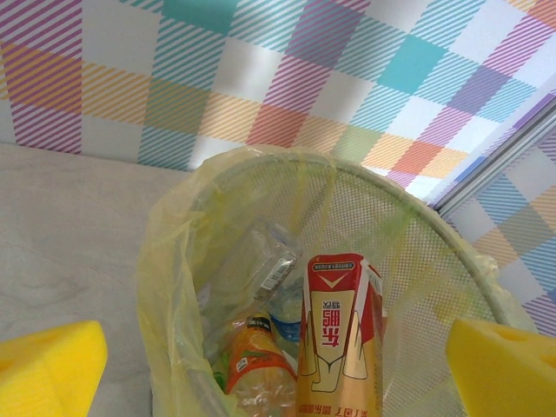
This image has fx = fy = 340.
Q: Would packing the red-and-gold bottle at (340, 334) away shrink the tally of items right of the gripper in the camera's view?
A: Yes.
Q: If a divider is placed between the orange-labelled bottle at (253, 369) and the red-and-gold bottle at (340, 334), on which side of it in the image does the red-and-gold bottle at (340, 334) end up, left or right?
A: Right.
